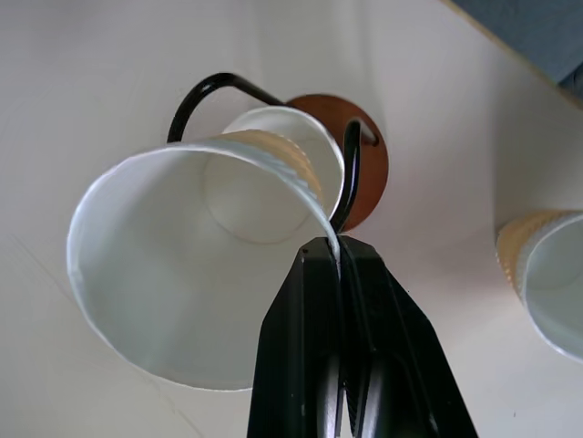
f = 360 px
The actual distance between the spot at pixel (x=291, y=100) and the spot at pixel (x=501, y=422) is close to 29.2 centimeters.
The actual distance between the spot at pixel (x=182, y=412) and the spot at pixel (x=388, y=137) is close to 31.7 centimeters.
The actual distance between the spot at pixel (x=544, y=419) and the spot at pixel (x=336, y=32) is close to 32.5 centimeters.
The scene depth at the spot at pixel (x=544, y=419) is 26.5 centimeters.
The camera is separated from the spot at pixel (x=182, y=412) by 34.7 centimeters.
The spot at pixel (x=388, y=137) appears at a camera distance of 25.8 centimeters.
The scene depth at the spot at pixel (x=291, y=100) is 26.2 centimeters.
The spot at pixel (x=242, y=41) is at a depth of 27.0 centimeters.
